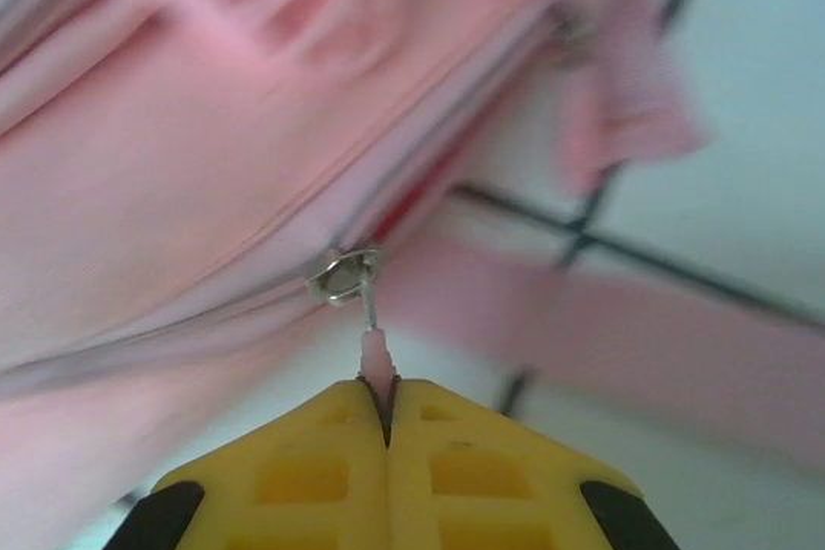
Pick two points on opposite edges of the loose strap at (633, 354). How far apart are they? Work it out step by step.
Physical size ≈ 2.7 cm
Opposite edges: (619, 399), (658, 280)
Apparent size = sqrt((658 - 619)^2 + (399 - 280)^2) = 125 px
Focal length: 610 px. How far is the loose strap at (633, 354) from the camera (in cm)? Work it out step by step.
Distance from the camera = focal length * physical size / apparent size = 610 * 2.7 / 125 = 13.2 cm
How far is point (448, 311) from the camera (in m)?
0.138
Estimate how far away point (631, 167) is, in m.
0.140
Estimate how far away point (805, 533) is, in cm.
11.0
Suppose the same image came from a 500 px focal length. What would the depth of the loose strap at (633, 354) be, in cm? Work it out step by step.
Distance from the camera = focal length * physical size / apparent size = 500 * 2.7 / 125 = 10.8 cm
